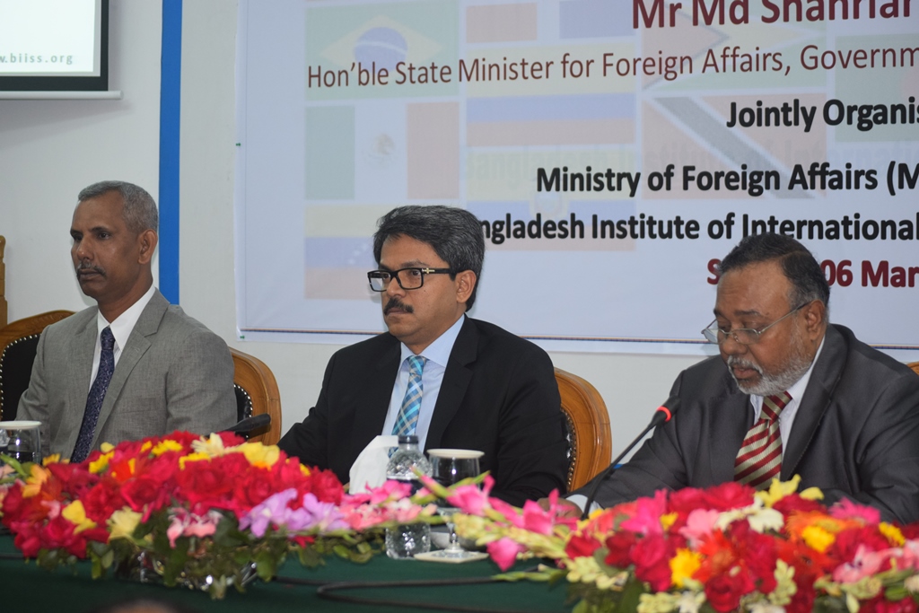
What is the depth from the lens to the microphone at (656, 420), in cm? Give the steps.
Edges: (679, 399), (581, 514)
True size across the line of sight ~ 23.1 cm
Size in pixels = sqrt((679 - 581)**2 + (514 - 399)**2) = 151 px
Focal length ~ 2670 px
Distance = focal length * true size / size in pixels = 2670 * 23.1 / 151 = 408.5 cm
